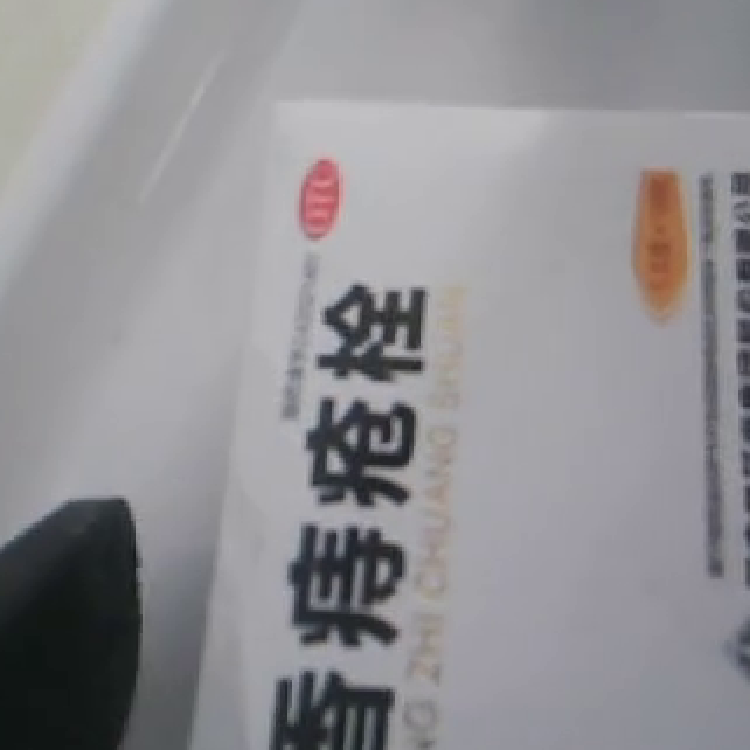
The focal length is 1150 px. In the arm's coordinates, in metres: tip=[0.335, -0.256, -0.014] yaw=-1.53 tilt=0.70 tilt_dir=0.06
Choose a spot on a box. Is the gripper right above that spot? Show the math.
Box: at (538, 543)
Where the gripper would land: (502, 588)
Gap right in the picture ≈ 0.003 m
Gap up in the picture ≈ 0.002 m
Picture right, in the arm's axes = (cos(yaw), sin(yaw)) = (cos(-1.53), sin(-1.53)) = (0.041, -0.999)
Picture up, in the arm's axes = (-sin(yaw), cos(yaw)) = (0.999, 0.041)
Move = gap right × picture right + gap up × picture up = 0.003 × (0.041, -0.999) + 0.002 × (0.999, 0.041) = (0.002, -0.003) m
Target = tip + move = (0.335, -0.256) + (0.002, -0.003) = (0.337, -0.259) m
Distance to move = √(0.002² + (-0.003)²) = 0.004 m
Lined up (within 0.02 m)? 0.004 < 0.02, so yes
